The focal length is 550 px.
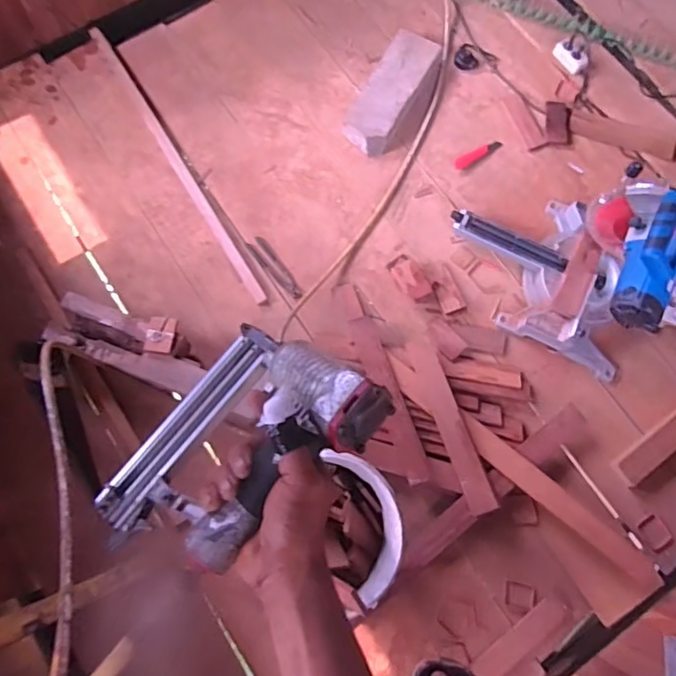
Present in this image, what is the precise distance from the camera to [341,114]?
1715 millimetres

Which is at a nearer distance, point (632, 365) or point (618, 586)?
point (618, 586)

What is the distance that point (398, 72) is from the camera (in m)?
1.649

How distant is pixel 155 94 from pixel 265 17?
0.436m

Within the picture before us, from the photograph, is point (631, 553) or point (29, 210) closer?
point (631, 553)

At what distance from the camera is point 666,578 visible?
1383 millimetres

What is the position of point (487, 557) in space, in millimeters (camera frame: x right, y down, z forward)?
(377, 553, 1379)

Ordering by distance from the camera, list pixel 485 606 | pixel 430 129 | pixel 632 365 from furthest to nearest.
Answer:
pixel 430 129, pixel 632 365, pixel 485 606

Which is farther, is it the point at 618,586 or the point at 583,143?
the point at 583,143

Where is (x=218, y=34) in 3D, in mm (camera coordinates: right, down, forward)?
(-382, -973, 1753)

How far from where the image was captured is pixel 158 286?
1.567m

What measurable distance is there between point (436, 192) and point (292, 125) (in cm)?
49.5

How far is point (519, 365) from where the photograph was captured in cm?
152.1

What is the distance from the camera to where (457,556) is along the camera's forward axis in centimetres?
138.1

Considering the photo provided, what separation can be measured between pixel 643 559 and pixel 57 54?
224.3 cm

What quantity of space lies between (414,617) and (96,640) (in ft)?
2.421

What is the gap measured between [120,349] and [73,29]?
1114mm

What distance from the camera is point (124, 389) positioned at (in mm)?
1406

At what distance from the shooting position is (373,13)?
1.771 meters

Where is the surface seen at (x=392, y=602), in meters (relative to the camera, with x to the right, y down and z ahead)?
(0.136, 0.660, 1.364)

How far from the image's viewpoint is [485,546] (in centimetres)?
138.3

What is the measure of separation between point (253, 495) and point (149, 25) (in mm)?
1829

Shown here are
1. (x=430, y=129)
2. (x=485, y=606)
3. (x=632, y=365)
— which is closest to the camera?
(x=485, y=606)
